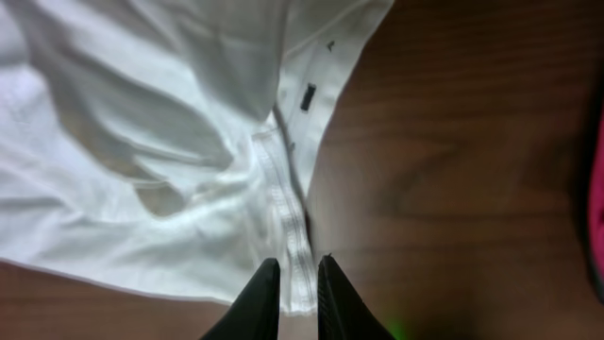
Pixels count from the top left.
Can you tell me whether moving the gripper 20 centimeters forward would bring its fingertips beyond the garment seen at [160, 123]?
yep
With the gripper fixed, is moving the garment seen at [160, 123] to the right what it would take to align them?
yep
Along the camera's axes, how far is it from the garment seen at [160, 123] to the small dark label seen at [308, 96] in each of left/right, up/down and forward/back? Give it in cm.
7.8 right, then 1.4 up, then 0.0 forward
